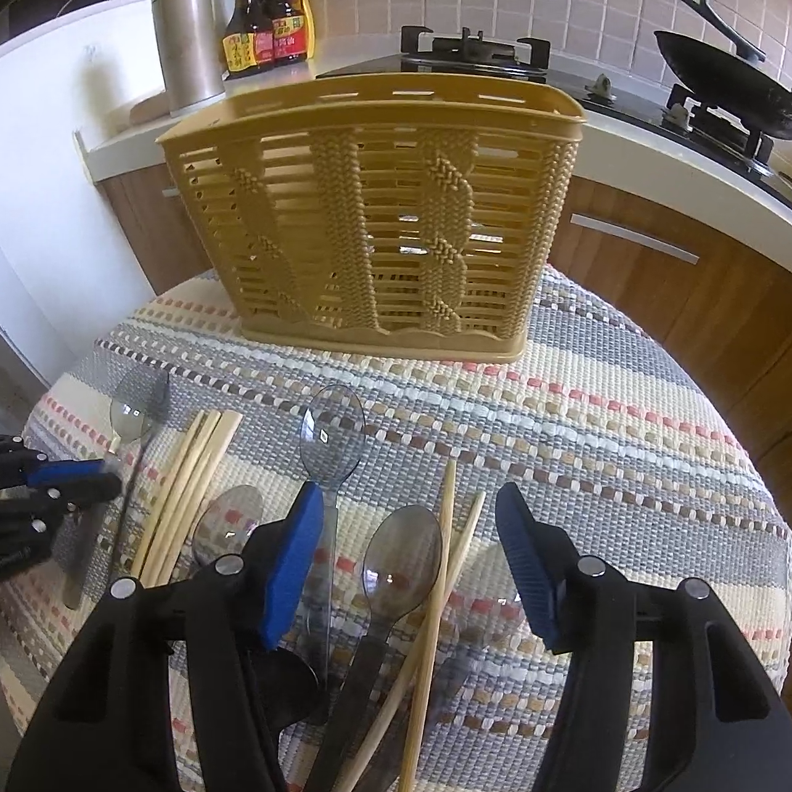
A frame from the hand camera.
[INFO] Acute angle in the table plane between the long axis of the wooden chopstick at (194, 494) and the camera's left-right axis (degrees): 72°
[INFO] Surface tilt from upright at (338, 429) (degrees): 89°
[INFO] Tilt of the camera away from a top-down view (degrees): 32°
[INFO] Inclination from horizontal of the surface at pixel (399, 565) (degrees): 1°
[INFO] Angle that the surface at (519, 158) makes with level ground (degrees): 84°
